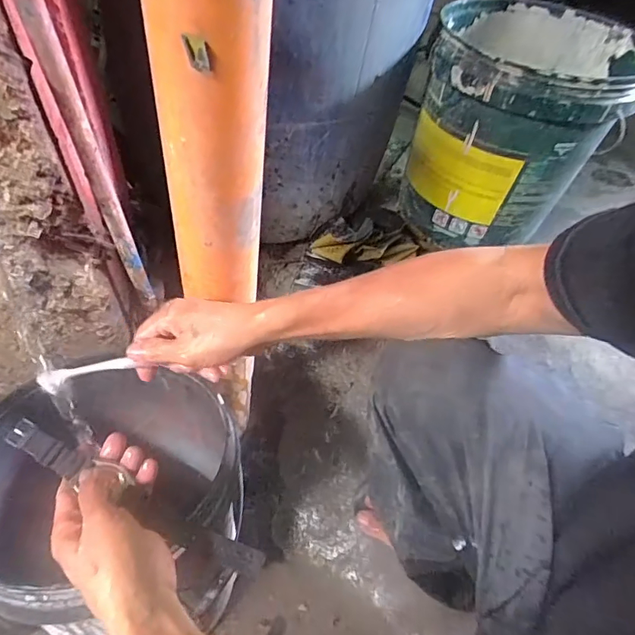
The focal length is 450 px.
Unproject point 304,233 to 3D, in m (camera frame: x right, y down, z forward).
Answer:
(-0.025, -0.148, 0.793)

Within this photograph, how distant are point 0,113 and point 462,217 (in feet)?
2.121

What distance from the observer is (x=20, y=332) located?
21.76 inches

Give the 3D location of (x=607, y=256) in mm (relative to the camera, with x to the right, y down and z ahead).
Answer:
(191, -41, 313)

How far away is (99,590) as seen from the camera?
30.0 centimetres

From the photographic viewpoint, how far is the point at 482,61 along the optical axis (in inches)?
23.02

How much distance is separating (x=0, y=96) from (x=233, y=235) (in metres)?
0.209

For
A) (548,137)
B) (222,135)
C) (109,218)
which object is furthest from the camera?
(548,137)

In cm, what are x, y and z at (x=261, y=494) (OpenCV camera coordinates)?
(-9.2, 28.5, 73.5)

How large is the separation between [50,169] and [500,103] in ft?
1.769

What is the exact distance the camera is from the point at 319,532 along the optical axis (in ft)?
2.353

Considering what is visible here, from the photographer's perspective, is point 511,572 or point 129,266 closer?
point 511,572

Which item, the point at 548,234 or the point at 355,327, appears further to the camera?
the point at 548,234

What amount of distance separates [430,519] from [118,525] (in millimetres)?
276

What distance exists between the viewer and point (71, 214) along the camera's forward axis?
0.465 meters

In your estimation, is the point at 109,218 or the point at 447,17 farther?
the point at 447,17

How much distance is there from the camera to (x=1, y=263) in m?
0.465

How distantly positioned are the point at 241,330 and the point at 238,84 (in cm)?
18.9

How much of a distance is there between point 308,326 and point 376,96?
419 millimetres

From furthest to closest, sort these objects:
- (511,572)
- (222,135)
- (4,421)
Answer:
(4,421) → (511,572) → (222,135)

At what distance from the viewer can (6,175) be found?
1.271ft

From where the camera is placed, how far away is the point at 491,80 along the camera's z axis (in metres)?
0.585

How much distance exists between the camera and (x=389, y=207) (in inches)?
35.76
